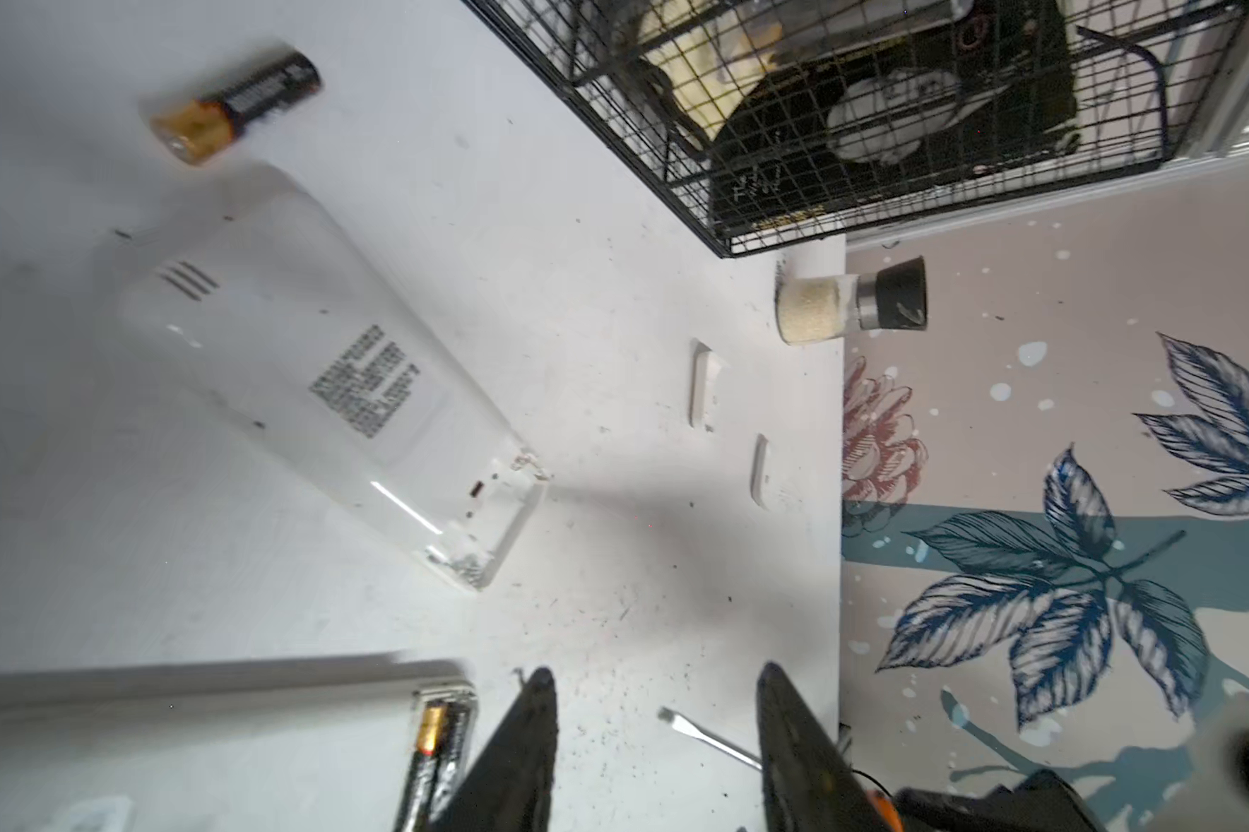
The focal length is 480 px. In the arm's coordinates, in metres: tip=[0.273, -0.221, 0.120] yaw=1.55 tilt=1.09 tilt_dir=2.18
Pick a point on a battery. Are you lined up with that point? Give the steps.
Battery: at (208, 125)
Where the gripper would land if lowered vertically: (362, 603)
Gap right in the picture ~ -0.047 m
Gap up in the picture ~ 0.119 m
Picture right, in the arm's axes = (cos(yaw), sin(yaw)) = (cos(1.55), sin(1.55)) = (0.021, 1.000)
Picture up, in the arm's axes = (-sin(yaw), cos(yaw)) = (-1.000, 0.021)
Move = gap right * picture right + gap up * picture up = -0.047 * (0.021, 1.000) + 0.119 * (-1.000, 0.021) = (-0.120, -0.045) m
Target = tip + move = (0.273, -0.221) + (-0.120, -0.045) = (0.153, -0.266) m
Length of the move = sqrt((-0.120)**2 + (-0.045)**2) = 0.128 m
Lined up (within 0.02 m)? 0.128 >= 0.02, so no
